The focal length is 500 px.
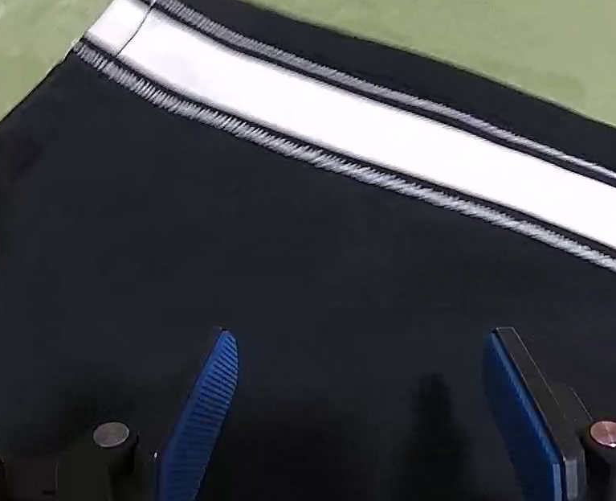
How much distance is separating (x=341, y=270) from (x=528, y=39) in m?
0.18

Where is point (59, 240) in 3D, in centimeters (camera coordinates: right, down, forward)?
(-9.7, -0.2, 17.6)

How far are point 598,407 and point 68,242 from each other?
20.2 centimetres

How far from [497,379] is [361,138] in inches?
4.63

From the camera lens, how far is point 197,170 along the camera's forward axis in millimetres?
189

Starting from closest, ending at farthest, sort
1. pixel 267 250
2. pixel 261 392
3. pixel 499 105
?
1. pixel 261 392
2. pixel 267 250
3. pixel 499 105

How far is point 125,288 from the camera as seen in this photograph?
0.554 ft

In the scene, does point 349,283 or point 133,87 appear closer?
point 349,283

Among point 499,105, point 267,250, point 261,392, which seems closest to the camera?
point 261,392

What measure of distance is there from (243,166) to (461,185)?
0.09 metres

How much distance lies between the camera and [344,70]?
8.13 inches

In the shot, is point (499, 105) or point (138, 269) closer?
point (138, 269)

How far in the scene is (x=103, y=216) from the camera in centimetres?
18.0

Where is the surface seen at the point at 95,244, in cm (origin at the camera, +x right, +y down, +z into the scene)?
(-8.1, -0.1, 17.6)

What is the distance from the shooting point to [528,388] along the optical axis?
0.291 feet

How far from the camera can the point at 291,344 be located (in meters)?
0.16

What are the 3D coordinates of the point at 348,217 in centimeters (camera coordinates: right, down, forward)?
(1.5, -1.2, 17.9)

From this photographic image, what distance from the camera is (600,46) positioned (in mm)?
244

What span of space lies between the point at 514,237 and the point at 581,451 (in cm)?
11.6

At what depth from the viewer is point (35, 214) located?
18.0 centimetres

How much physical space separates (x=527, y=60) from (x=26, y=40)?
0.959ft

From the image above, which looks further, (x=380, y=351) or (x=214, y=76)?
(x=214, y=76)

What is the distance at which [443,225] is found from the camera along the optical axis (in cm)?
17.6
